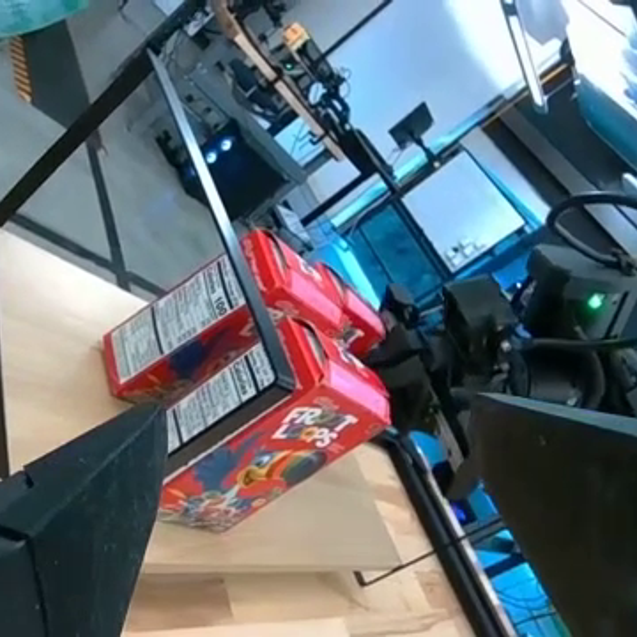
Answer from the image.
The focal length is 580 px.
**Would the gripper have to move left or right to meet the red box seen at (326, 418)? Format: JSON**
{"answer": "right"}

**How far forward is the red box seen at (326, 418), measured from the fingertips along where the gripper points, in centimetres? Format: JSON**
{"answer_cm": 13.6}

